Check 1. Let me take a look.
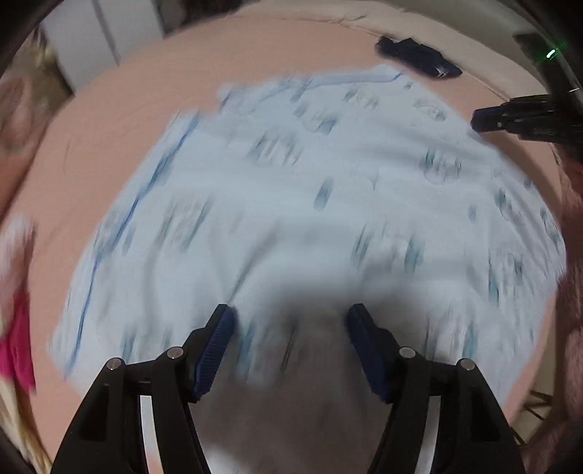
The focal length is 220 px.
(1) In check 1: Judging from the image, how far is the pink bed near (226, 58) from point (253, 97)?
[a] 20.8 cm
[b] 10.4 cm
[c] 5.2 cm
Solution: a
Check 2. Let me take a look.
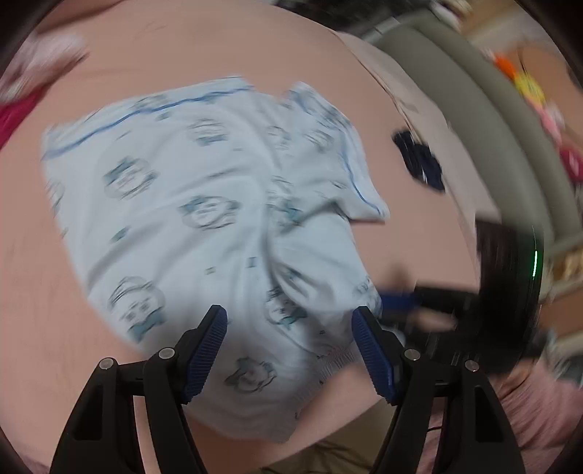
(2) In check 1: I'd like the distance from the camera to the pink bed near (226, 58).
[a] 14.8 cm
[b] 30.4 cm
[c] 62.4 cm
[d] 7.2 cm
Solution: b
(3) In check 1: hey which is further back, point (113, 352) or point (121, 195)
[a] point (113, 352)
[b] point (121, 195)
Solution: b
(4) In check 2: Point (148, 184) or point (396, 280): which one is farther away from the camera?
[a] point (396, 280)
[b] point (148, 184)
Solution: a
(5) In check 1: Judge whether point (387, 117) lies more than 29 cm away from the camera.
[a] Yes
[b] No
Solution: b
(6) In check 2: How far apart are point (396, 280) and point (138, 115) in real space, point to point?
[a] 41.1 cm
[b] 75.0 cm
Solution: a
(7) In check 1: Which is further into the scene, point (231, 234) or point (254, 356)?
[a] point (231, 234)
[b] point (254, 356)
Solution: a
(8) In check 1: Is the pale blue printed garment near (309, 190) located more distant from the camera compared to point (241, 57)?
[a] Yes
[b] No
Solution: b
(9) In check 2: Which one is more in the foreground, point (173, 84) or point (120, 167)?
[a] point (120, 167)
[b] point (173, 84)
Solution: a
